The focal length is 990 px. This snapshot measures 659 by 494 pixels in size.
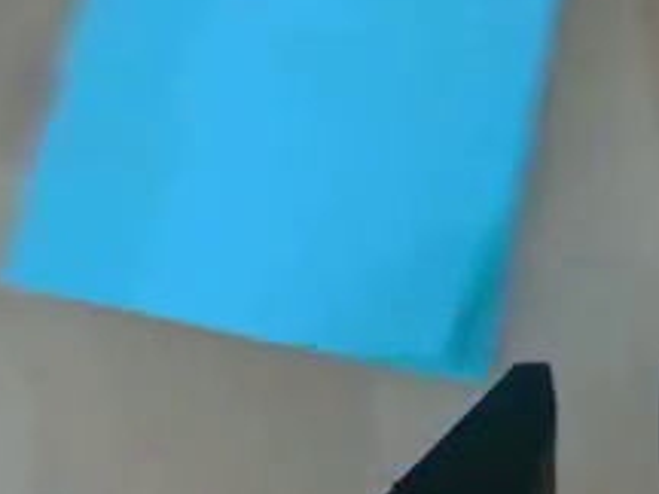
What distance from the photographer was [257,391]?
6.02 inches

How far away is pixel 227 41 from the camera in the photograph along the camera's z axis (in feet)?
0.51

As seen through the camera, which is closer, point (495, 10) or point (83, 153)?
point (495, 10)

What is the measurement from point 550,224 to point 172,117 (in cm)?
6.0

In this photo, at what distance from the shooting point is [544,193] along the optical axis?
141 millimetres

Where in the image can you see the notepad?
(294, 108)

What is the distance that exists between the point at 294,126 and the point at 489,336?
42 mm

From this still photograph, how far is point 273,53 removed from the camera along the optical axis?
15.2 centimetres

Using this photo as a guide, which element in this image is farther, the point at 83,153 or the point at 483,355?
the point at 83,153

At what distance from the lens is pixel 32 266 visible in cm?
16.2

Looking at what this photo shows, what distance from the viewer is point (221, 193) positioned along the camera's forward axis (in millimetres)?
151

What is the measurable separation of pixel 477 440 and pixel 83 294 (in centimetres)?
8.9

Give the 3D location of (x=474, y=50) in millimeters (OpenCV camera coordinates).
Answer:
(21, -28, 140)

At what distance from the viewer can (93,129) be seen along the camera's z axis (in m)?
0.16

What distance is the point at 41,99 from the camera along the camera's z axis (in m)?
0.17

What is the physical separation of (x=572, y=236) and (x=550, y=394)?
47 mm

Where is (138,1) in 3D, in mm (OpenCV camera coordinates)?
(-29, -38, 163)

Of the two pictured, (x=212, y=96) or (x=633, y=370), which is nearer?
(x=633, y=370)
